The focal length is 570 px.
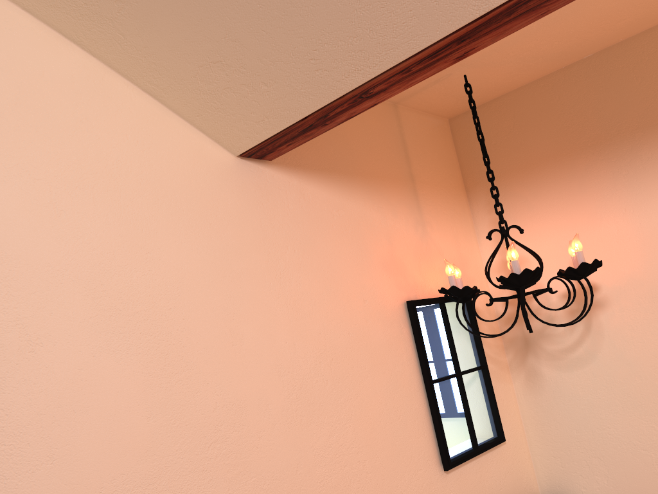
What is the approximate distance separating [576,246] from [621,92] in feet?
2.51

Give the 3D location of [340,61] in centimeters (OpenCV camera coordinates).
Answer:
(3, -50, 137)

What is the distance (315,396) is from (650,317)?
1.36m

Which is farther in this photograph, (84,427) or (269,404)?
(269,404)

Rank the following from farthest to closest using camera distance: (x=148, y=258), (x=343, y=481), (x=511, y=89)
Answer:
1. (x=511, y=89)
2. (x=343, y=481)
3. (x=148, y=258)

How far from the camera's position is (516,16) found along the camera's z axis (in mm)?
1212

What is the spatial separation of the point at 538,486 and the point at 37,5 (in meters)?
2.59

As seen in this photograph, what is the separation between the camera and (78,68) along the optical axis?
1484 mm

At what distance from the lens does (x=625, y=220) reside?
2.24 metres

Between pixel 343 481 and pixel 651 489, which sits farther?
pixel 651 489

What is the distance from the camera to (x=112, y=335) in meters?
1.36

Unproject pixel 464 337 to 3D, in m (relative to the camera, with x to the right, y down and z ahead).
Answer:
(0.57, 0.29, 2.40)

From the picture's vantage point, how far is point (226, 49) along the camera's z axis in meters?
1.41

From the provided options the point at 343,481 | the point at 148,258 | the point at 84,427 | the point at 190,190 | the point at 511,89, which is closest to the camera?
the point at 84,427

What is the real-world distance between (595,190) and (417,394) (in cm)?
111

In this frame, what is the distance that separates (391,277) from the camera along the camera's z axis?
2.16 meters

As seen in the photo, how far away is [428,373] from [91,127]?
55.8 inches

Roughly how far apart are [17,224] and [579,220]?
205 centimetres

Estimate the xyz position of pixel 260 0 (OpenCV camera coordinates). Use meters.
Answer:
(-0.15, -0.60, 1.27)

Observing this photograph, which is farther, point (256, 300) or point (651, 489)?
point (651, 489)

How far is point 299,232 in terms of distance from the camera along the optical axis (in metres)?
1.88

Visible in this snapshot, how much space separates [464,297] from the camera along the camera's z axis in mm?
2236

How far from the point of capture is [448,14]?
1.20 meters
